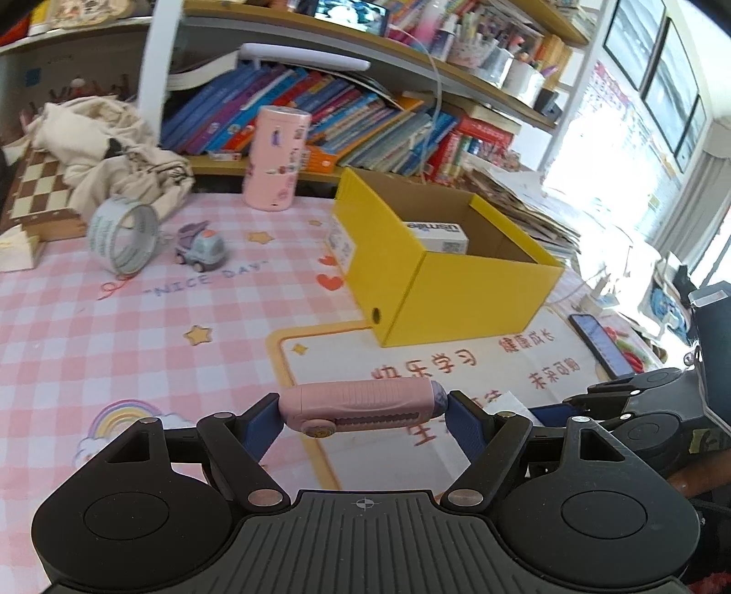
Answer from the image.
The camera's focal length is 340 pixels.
(1) Is it the case that the white lamp @ 300,57 lies farther from the camera than the counter @ 114,328?
Solution: Yes.
(2) Which is the far one, the spot at 526,333 or the spot at 389,331?
Solution: spot at 526,333
(3) Does the spot at 585,195 sit beyond the 34 inches mark from the camera?
Solution: Yes.
(4) Estimate, in the real 3D scene, the distance from the counter @ 114,328 to the spot at 389,331. (in inches)
Solution: 10.8
(5) Find the distance between the spot at 519,247 and the camera. (in inches)
Solution: 17.9
(6) Range to the spot at 426,161 (inches)?
Solution: 31.0
